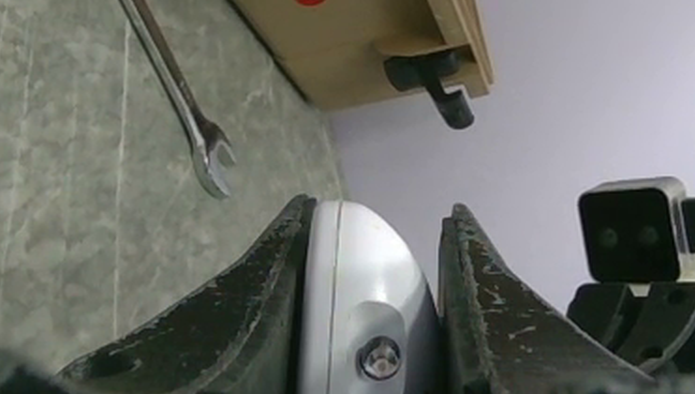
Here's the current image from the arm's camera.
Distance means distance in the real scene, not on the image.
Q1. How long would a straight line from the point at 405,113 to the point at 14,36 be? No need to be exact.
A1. 0.53m

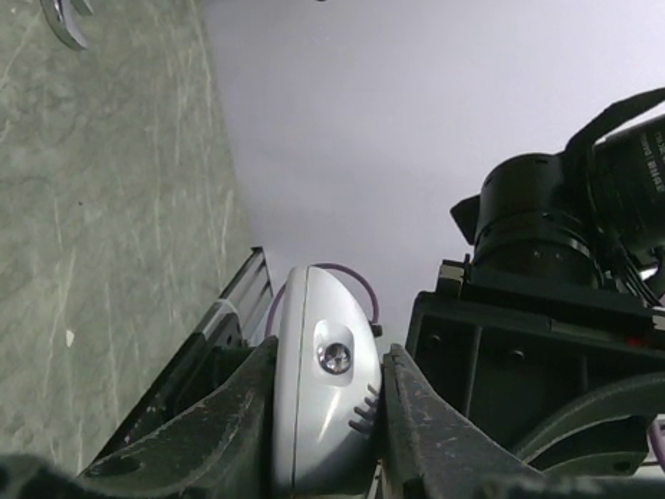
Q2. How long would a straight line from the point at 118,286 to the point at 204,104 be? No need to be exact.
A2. 0.31m

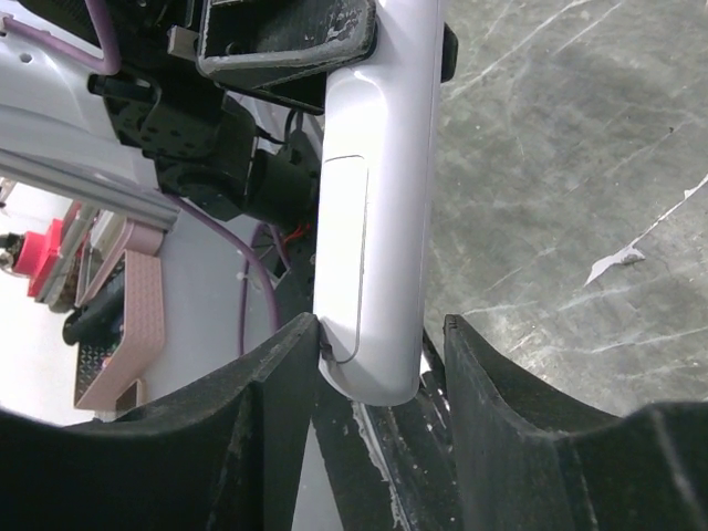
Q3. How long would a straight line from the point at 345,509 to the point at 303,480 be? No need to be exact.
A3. 0.05m

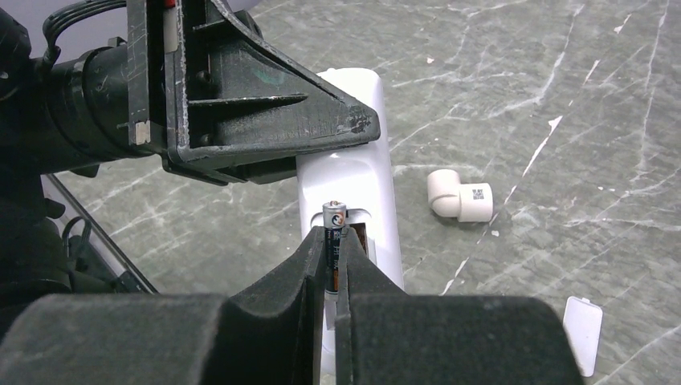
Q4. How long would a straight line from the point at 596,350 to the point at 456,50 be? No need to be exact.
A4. 0.38m

